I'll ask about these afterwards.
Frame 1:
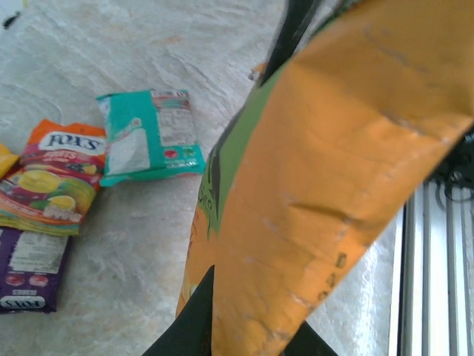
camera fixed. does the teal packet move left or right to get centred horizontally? right
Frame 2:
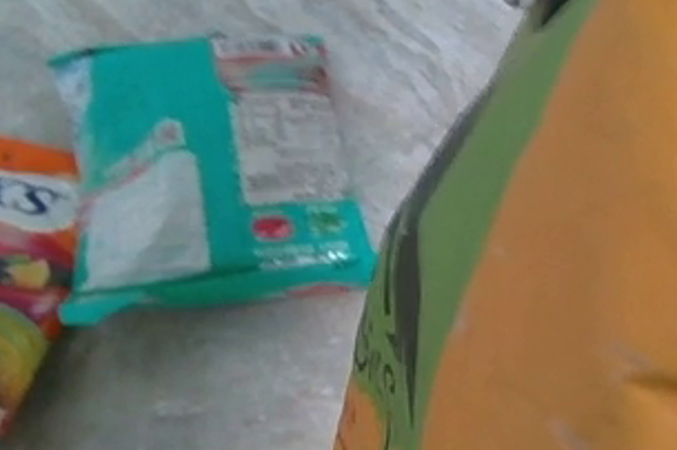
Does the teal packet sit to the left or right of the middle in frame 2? left
